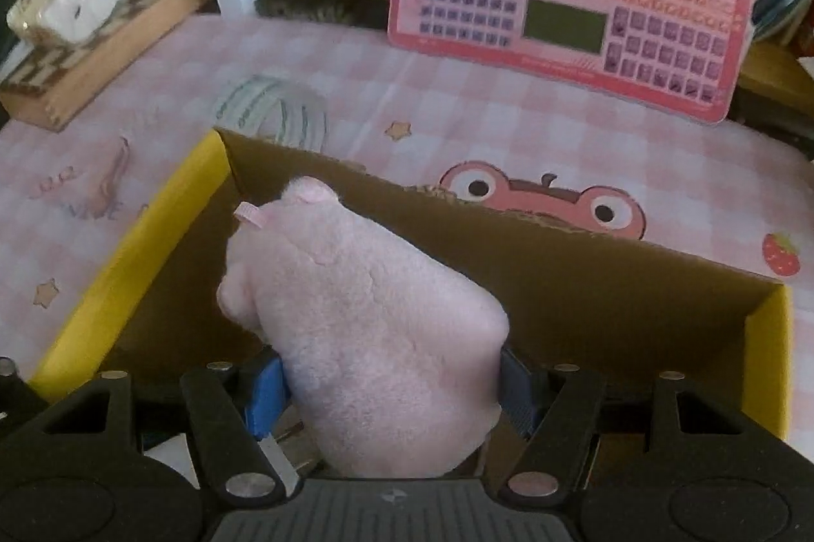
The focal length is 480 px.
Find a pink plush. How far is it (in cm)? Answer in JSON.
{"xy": [387, 343], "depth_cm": 11.4}
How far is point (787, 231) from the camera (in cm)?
27.4
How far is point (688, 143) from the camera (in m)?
0.33
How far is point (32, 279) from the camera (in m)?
0.30
